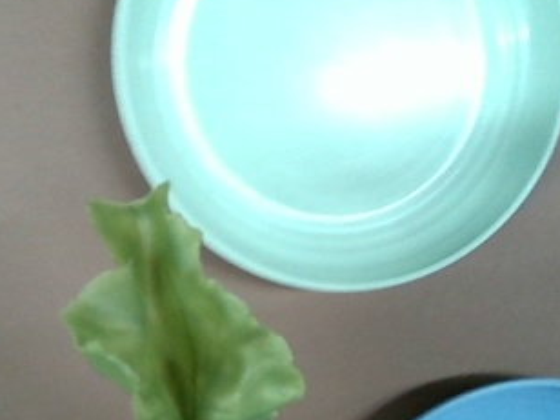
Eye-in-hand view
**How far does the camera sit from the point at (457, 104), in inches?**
13.1

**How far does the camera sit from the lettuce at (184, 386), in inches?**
5.2

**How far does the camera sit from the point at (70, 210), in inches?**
12.2

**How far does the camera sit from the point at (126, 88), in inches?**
11.2

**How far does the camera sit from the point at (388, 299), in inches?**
13.4

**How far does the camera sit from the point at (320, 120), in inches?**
12.6

